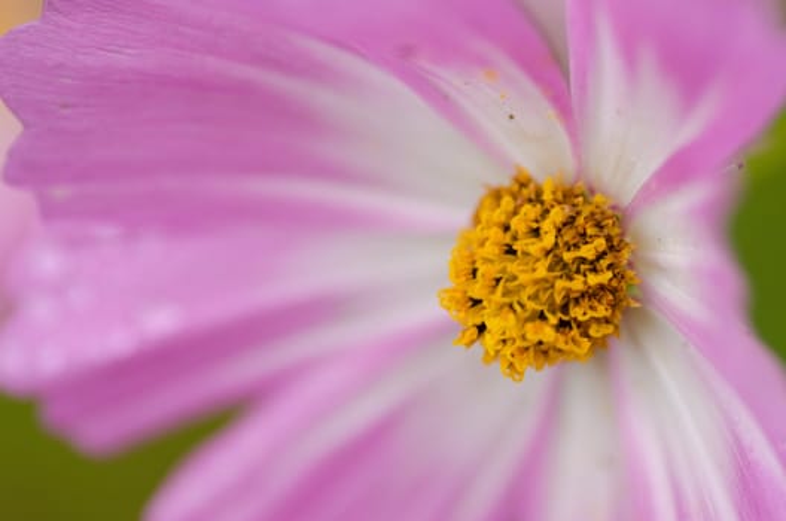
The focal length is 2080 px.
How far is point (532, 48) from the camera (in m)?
0.124
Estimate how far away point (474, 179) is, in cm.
13.9
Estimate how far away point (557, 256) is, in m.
0.130
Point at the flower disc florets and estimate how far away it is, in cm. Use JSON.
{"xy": [539, 276], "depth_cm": 13.0}
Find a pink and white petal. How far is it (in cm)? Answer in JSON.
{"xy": [232, 366], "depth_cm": 15.6}
